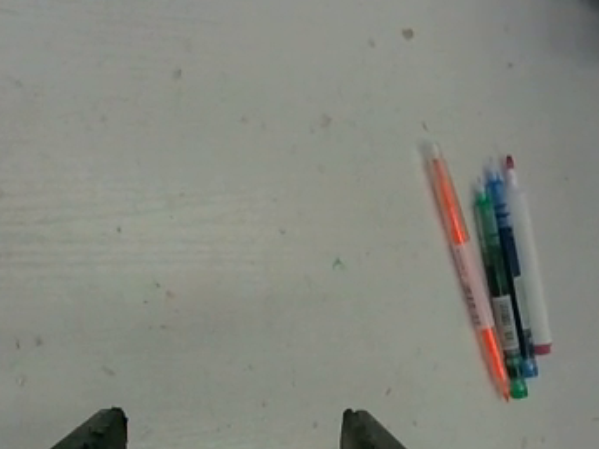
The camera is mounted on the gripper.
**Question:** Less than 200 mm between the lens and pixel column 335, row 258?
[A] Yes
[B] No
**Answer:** B

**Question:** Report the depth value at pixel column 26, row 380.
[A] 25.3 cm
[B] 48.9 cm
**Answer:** A

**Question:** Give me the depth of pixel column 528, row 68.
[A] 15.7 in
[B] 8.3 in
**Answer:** A

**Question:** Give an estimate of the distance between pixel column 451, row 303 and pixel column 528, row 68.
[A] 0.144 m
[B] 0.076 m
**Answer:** A

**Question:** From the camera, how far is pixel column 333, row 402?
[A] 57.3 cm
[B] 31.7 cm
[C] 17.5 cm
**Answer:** B

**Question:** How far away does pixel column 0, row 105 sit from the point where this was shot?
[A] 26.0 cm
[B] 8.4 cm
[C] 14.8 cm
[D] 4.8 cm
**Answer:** A

